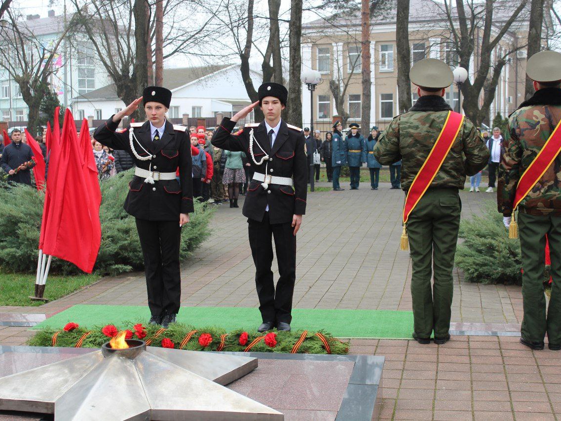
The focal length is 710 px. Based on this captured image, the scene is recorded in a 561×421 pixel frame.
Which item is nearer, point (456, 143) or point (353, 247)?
point (456, 143)

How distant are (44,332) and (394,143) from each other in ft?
9.56

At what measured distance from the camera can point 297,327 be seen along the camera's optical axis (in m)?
6.07

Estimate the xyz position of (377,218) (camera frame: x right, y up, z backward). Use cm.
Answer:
(195, -16, -1437)

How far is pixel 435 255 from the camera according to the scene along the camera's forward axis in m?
5.41

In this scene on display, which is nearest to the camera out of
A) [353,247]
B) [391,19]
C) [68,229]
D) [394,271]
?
[68,229]

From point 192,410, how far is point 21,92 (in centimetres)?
3909

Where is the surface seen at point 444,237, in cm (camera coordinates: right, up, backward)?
(123, -20, -534)

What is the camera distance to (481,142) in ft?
17.2

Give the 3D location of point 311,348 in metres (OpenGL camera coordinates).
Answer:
(0.20, -0.90, -4.67)

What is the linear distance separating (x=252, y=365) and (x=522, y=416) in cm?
154

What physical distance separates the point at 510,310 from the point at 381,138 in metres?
2.32

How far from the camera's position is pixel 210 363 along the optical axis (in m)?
4.00

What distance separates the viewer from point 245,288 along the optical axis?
7914mm

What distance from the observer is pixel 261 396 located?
12.3 feet

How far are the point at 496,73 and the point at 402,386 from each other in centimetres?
2897

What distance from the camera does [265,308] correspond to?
18.8ft

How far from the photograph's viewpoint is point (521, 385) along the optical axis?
14.8 feet

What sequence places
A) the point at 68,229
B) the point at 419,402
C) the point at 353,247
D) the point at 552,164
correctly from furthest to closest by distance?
the point at 353,247 → the point at 68,229 → the point at 552,164 → the point at 419,402

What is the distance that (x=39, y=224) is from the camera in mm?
9194

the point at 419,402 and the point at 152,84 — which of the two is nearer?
the point at 419,402

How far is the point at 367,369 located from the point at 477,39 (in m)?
37.0

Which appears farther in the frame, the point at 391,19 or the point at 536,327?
the point at 391,19
